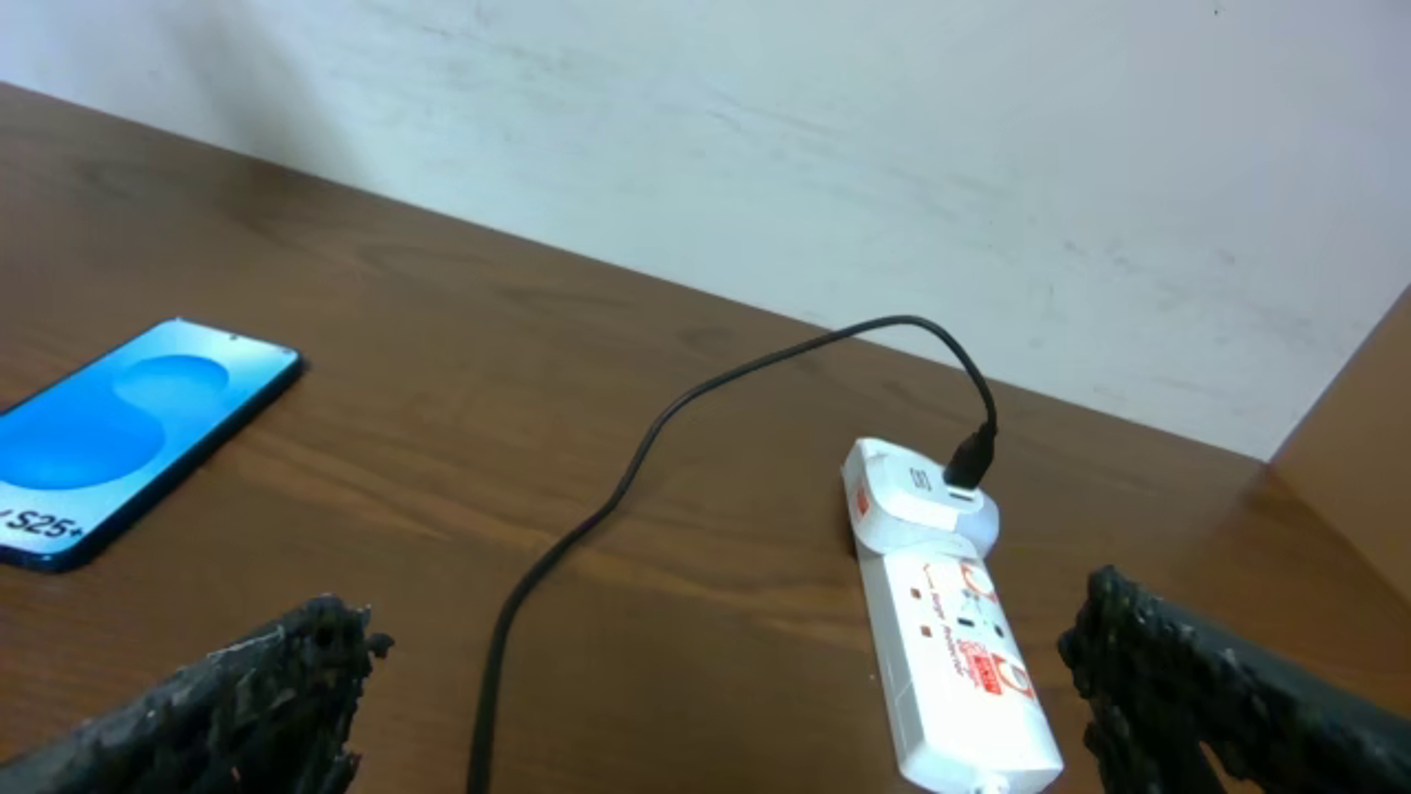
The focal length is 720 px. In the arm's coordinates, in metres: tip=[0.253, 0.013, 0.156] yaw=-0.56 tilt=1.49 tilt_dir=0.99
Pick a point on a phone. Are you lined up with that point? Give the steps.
Phone: at (104, 440)
Where the gripper would land if lowered straight down: below the image
Gap right in the image ≈ -0.214 m
Gap up in the image ≈ 0.175 m
Image right, in the arm's axes = (cos(yaw), sin(yaw)) = (cos(-0.56), sin(-0.56)) = (0.847, -0.531)
Image up, in the arm's axes = (-sin(yaw), cos(yaw)) = (0.531, 0.847)
Move = gap right × image right + gap up × image up = -0.214 × (0.847, -0.531) + 0.175 × (0.531, 0.847) = (-0.088, 0.262) m
Goal = tip + move = (0.253, 0.013) + (-0.088, 0.262) = (0.165, 0.275) m
Distance to move = √((-0.088)² + 0.262²) = 0.276 m
Lined up (within 0.02 m)? 0.276 ≥ 0.02, so no
